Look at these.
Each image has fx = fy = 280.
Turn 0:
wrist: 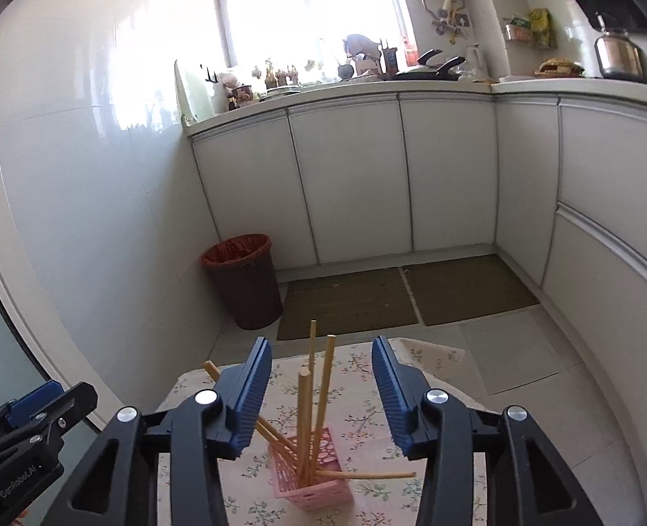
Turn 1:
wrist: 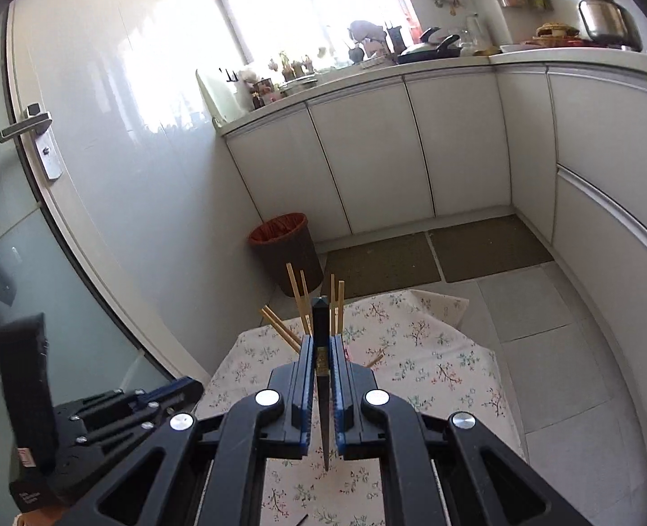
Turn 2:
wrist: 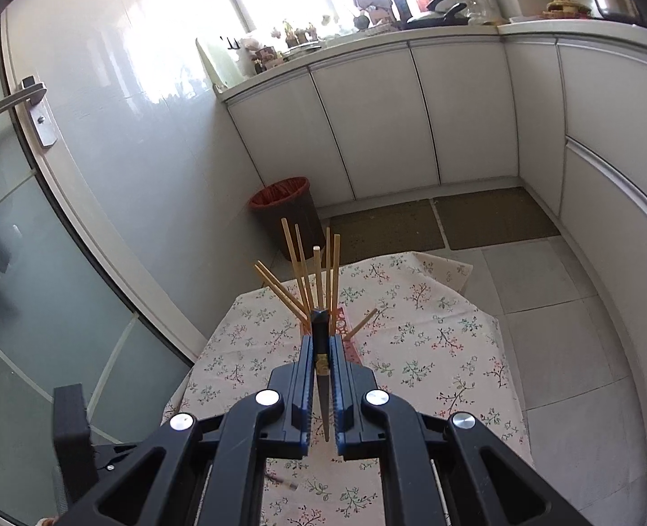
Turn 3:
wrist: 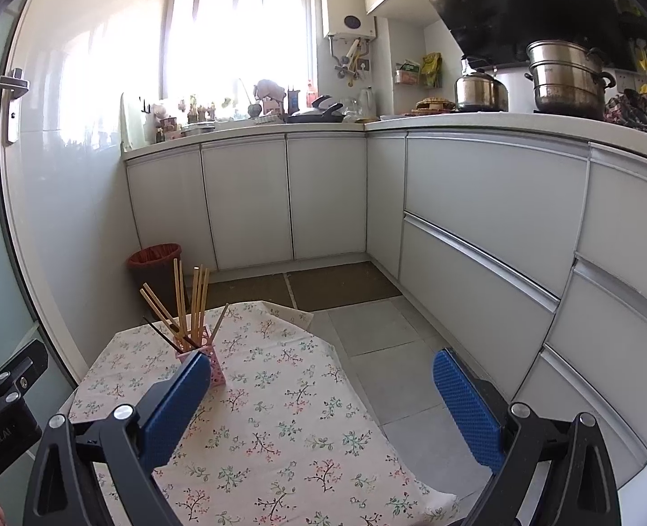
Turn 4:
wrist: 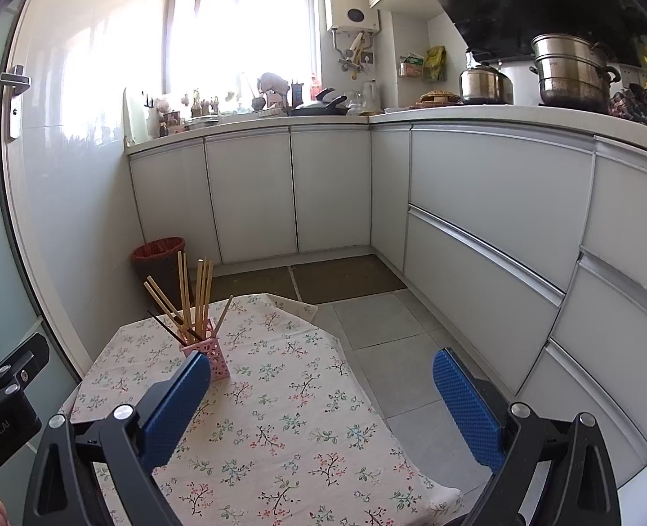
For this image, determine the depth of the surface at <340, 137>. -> 49.5 in
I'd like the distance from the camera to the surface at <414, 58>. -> 48.9 in
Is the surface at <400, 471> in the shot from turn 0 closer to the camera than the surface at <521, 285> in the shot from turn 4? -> yes
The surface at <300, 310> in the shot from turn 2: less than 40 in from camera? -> yes
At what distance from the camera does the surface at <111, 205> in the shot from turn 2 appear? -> 20.8 in
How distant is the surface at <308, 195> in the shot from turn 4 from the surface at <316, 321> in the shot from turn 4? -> 24.6 in
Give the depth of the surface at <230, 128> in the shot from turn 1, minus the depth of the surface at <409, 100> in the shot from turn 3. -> -15.5 in
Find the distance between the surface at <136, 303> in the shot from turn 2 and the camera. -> 18.2 in
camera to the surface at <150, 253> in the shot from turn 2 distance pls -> 25.3 in
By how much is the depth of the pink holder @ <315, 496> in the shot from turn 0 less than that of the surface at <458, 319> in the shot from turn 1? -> 15.6 in
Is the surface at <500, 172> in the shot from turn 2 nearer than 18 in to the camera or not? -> no
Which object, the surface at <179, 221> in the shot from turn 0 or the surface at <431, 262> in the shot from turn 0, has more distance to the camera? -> the surface at <431, 262> in the shot from turn 0
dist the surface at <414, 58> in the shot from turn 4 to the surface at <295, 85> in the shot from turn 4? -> 30.3 in
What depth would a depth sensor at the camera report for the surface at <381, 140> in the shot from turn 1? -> 40.9 in
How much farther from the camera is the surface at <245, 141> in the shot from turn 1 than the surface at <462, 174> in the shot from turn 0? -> 5.9 in
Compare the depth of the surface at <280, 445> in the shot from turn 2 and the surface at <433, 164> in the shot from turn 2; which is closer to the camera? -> the surface at <280, 445> in the shot from turn 2
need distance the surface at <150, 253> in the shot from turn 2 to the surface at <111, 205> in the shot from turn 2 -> 6.8 in
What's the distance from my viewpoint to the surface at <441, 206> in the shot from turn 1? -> 46.2 in
